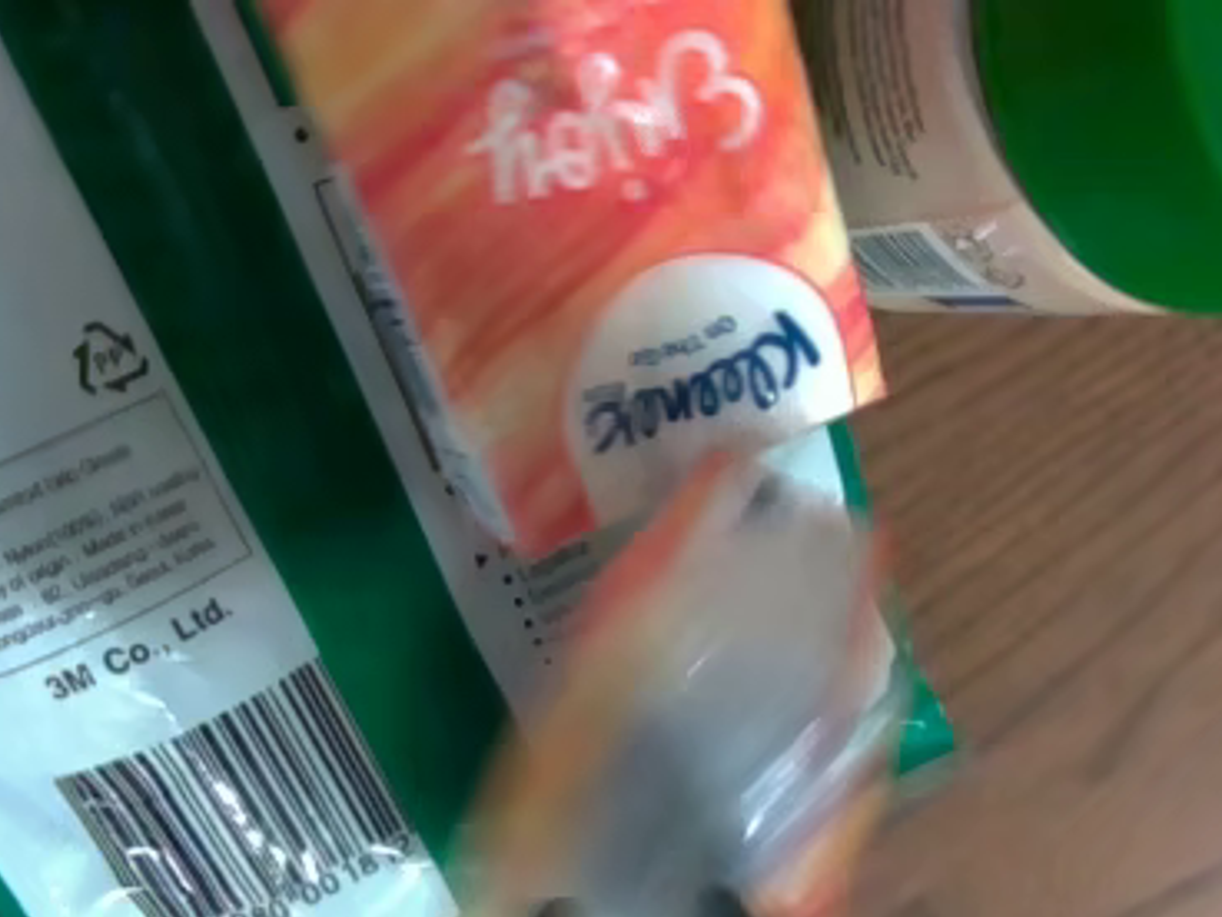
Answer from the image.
Side to side, the width of the small barcode located at x=240, y=818 is about 1.4in.
The distance between the lens and the pale green packet located at x=11, y=363 is 4.8in.
The small barcode located at x=240, y=818 sits 5.6in from the camera.
